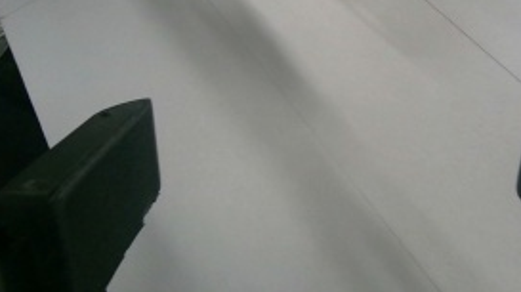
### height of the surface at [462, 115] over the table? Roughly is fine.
Its height is 0 cm.

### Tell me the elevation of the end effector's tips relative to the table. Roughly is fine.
The tips are 8 cm up.

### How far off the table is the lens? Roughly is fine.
The camera is at 18 cm.

